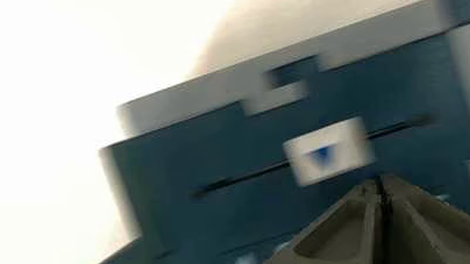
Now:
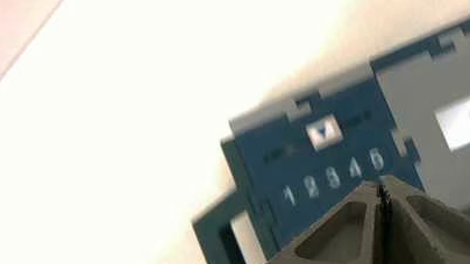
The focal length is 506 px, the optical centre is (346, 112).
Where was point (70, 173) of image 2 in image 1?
out of view
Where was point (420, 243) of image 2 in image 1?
on the gripper
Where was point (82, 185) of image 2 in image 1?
out of view
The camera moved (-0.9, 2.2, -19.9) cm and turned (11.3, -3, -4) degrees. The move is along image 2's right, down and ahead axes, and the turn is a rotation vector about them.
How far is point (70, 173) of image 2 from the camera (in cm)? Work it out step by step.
In image 1: out of view, so can't triangulate
Depth ≈ 42.0 cm
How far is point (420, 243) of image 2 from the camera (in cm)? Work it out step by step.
In image 1: it moves with the camera, so can't triangulate
Depth ≈ 9.5 cm
